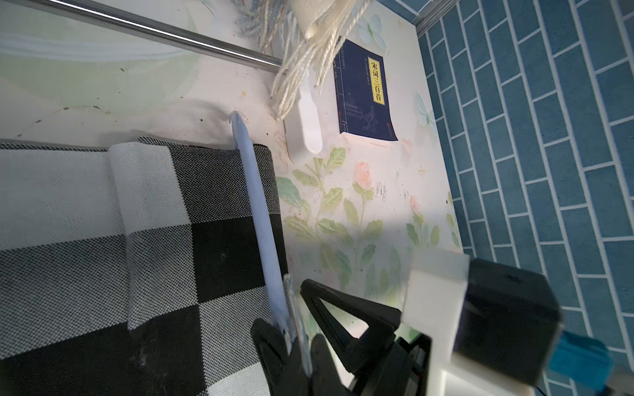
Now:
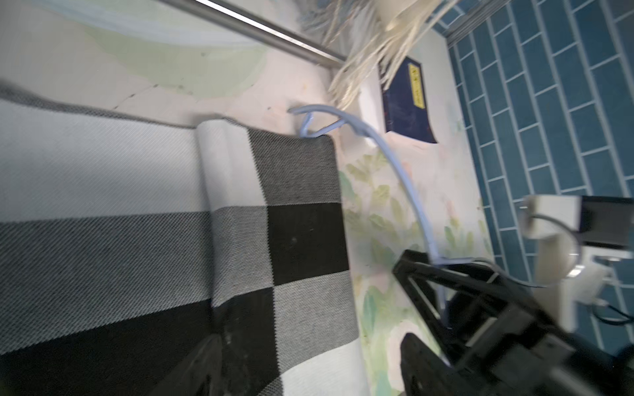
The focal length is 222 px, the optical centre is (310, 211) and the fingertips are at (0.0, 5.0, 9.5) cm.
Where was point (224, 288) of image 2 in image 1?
[140, 311]
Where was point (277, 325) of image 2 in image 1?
[204, 341]
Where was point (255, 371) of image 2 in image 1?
[174, 388]
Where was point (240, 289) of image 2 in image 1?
[160, 309]
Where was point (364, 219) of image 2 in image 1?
[312, 225]
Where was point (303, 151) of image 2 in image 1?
[233, 164]
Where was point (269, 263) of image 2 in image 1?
[193, 281]
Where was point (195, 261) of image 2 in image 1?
[112, 285]
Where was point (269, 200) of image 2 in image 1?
[195, 217]
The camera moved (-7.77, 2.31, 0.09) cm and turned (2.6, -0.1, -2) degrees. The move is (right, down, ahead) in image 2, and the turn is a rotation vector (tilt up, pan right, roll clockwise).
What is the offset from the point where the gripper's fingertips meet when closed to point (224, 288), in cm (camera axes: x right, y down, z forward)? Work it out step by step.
Same point in image 1: (140, 311)
Lens distortion: small
Corrected for the turn = (140, 311) rotated by (-2.6, 0.1, 2) degrees = (133, 317)
Disparity in x = 133 - 224 = -91 px
Pixels from centre = 133 - 310 = -177 px
Depth = (focal length · move right - pixels from centre · move ahead) / disparity = (222 · (-7.77) - (-177) · 0.09) / (-91) = (-1724.94 - (-15.93)) / (-91) = -1709.01 / (-91) = 18.8 cm
Right of the camera ≈ -7.2 cm
Down from the camera ≈ 6.0 cm
Offset = (right, down, depth) - fingertips = (-7.2, 6.0, 18.8) - (0.0, 5.0, 9.5) = (-7.2, 1.0, 9.3) cm
Between the fingers? no
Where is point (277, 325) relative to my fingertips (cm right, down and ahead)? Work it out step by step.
Same point in image 1: (204, 341)
Lens distortion: small
Corrected for the turn = (204, 341) rotated by (-2.6, 0.1, 2) degrees = (197, 351)
Disparity in x = 197 - 277 = -80 px
Pixels from centre = 197 - 310 = -113 px
Depth = (focal length · move right - pixels from centre · move ahead) / disparity = (222 · (-7.77) - (-113) · 0.09) / (-80) = (-1724.94 - (-10.17)) / (-80) = -1714.77 / (-80) = 21.4 cm
Right of the camera ≈ -3.1 cm
Down from the camera ≈ 10.2 cm
Offset = (right, down, depth) - fingertips = (-3.1, 10.2, 21.4) - (0.0, 5.0, 9.5) = (-3.1, 5.2, 11.9) cm
Between the fingers? no
